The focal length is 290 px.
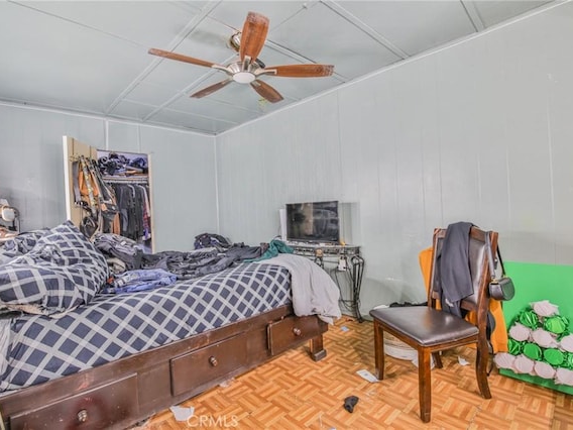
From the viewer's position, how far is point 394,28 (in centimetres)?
237

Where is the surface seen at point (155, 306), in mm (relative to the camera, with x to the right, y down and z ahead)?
(-695, 484, 1512)

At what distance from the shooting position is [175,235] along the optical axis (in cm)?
468

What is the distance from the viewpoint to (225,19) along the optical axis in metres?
2.14

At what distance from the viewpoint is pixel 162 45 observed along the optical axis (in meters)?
2.44

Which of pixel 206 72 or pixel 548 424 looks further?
pixel 206 72

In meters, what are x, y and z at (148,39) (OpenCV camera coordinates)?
(-1.13, -1.43, 2.34)

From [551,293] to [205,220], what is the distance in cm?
441

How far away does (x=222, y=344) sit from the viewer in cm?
177

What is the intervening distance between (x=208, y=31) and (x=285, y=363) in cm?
268

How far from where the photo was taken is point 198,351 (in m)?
1.66

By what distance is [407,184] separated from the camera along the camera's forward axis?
2929mm

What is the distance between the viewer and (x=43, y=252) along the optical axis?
1.47m

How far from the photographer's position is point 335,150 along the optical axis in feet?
11.4

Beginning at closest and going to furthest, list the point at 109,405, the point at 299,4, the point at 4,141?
the point at 109,405
the point at 299,4
the point at 4,141

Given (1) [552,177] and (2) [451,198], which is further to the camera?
(2) [451,198]

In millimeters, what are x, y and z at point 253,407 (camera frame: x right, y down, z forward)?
(-206, 1182, 1787)

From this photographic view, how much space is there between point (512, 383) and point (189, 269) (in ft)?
7.70

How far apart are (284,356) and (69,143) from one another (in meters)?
3.25

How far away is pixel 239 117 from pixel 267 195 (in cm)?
124

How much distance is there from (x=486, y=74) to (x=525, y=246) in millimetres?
1405

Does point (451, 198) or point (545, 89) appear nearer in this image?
point (545, 89)

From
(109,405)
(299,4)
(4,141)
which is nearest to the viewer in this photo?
(109,405)
